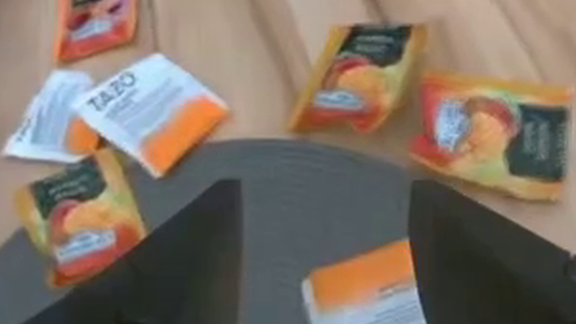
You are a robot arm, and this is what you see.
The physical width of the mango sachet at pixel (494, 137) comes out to seventy millimetres.
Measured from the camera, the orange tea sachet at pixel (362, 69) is three hundred forty-nine millimetres away.
